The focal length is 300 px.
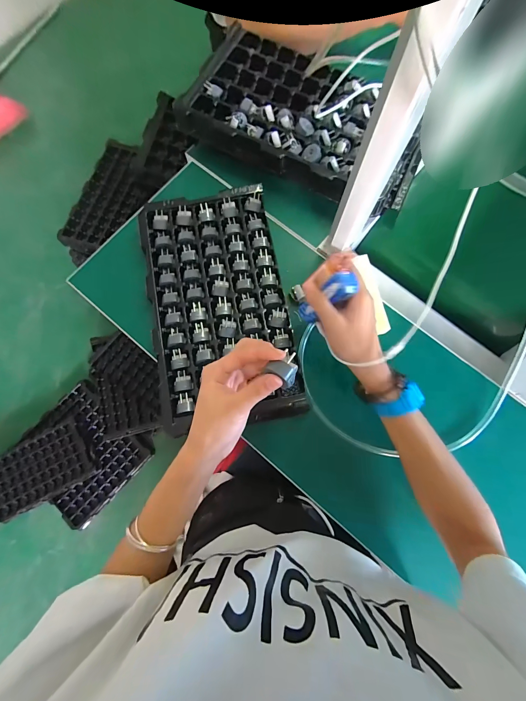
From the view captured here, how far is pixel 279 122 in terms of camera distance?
45.6cm

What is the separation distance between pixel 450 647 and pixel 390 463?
17.9 cm

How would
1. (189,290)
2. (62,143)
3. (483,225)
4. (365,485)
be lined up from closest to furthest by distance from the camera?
(365,485) → (189,290) → (483,225) → (62,143)

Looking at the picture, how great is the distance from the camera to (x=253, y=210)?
0.469 metres

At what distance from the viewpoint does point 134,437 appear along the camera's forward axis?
1.122 m

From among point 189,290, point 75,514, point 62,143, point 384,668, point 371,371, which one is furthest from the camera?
point 62,143

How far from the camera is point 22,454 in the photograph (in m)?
1.089

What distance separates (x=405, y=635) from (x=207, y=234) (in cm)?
51.6

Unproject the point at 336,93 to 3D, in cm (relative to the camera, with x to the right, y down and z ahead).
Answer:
(11.6, -40.6, 46.9)

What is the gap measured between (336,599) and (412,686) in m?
0.075

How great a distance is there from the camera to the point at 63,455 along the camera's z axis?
1.094 meters

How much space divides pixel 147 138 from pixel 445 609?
90.4 cm

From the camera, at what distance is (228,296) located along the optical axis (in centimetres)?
44.1

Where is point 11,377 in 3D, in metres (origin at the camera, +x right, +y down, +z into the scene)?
(-0.984, 0.105, 1.157)

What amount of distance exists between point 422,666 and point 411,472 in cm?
17.3

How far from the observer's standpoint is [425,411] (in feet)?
1.491

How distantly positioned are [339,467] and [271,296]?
26.6 centimetres

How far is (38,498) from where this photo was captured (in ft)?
3.457

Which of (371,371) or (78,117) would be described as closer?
(371,371)

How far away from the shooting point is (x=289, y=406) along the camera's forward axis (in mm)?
403

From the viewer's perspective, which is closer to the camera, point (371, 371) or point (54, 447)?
point (371, 371)

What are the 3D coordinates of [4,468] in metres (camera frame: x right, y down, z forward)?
(-0.943, 0.429, 1.080)
